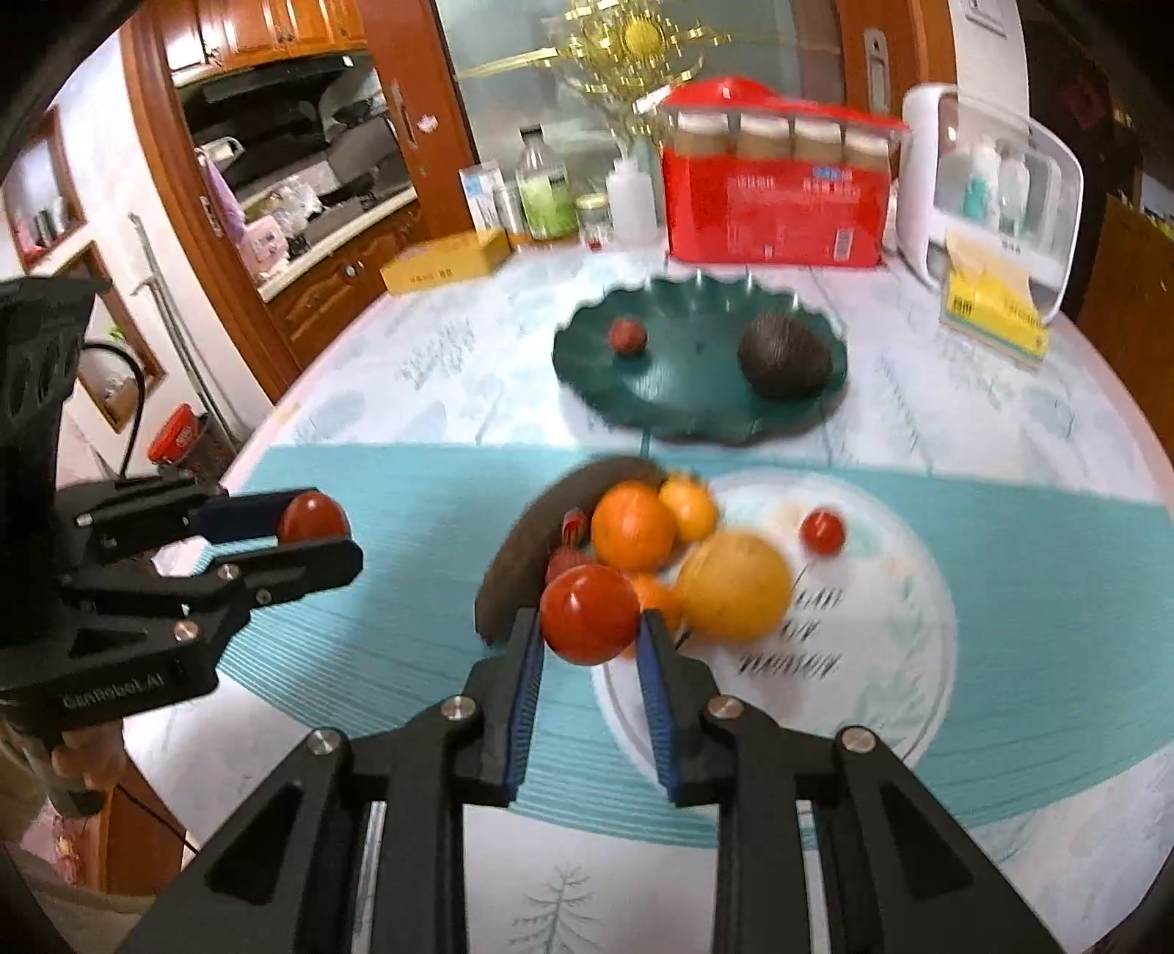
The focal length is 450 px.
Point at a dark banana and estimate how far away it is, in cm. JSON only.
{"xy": [543, 529], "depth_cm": 23.4}
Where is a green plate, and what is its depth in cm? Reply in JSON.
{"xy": [682, 401], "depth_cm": 31.9}
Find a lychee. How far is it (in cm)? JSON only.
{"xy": [627, 336], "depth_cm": 34.2}
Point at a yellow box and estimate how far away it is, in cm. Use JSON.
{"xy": [444, 263], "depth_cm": 55.1}
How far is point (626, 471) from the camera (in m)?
0.25
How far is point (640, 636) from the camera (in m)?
0.11
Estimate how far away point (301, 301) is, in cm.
112.4
